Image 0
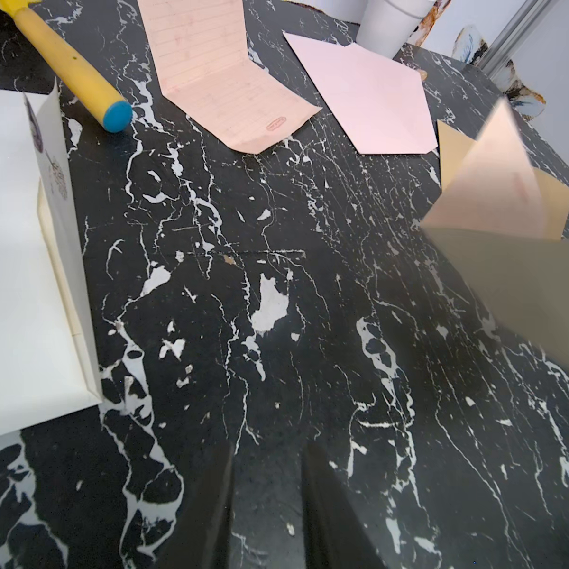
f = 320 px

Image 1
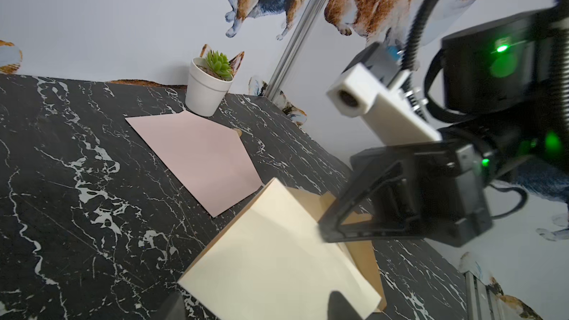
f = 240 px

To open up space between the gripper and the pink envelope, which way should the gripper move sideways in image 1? Right.
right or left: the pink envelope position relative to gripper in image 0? Right.
